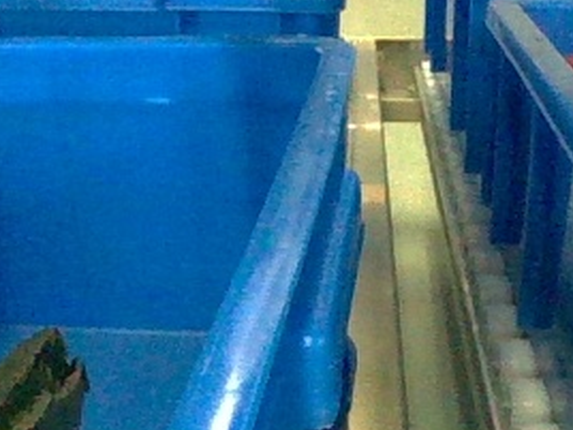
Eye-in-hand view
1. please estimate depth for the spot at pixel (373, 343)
It's about 0.487 m away.
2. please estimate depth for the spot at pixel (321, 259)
It's about 0.247 m away.
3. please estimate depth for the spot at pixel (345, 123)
It's about 0.347 m away.
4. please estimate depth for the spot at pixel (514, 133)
It's about 0.513 m away.
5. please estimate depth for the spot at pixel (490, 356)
It's about 0.456 m away.
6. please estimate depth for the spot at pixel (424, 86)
It's about 0.875 m away.
